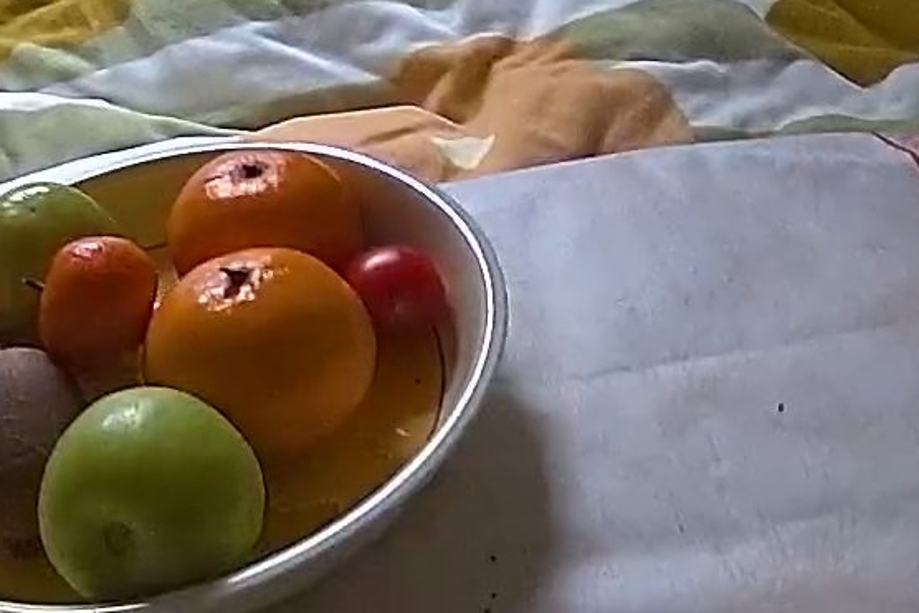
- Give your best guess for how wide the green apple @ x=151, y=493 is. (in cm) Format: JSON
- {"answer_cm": 5.4}
